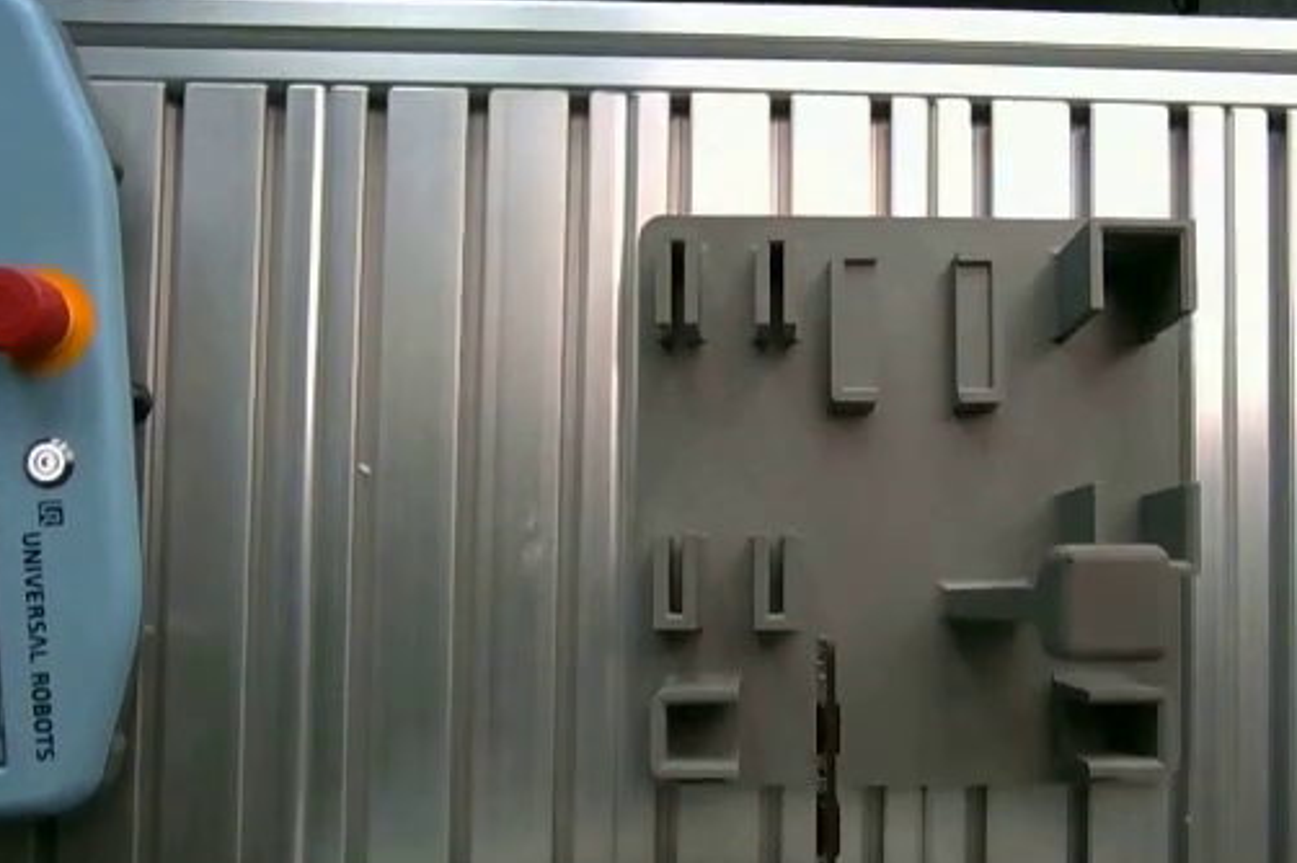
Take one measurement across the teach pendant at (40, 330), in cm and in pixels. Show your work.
True size ≈ 28.5 cm
Edges: (40, 3), (40, 815)
Size in pixels = 815 - 3 = 812 px
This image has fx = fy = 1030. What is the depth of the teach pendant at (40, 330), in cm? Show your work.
Distance from the camera = focal length × true size / size in pixels = 1030 × 28.5 / 812 = 36.2 cm
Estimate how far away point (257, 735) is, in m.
0.39
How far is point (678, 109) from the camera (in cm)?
40.5
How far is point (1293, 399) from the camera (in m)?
0.40
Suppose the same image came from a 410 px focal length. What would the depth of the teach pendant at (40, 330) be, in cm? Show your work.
Distance from the camera = focal length × true size / size in pixels = 410 × 28.5 / 812 = 14.4 cm
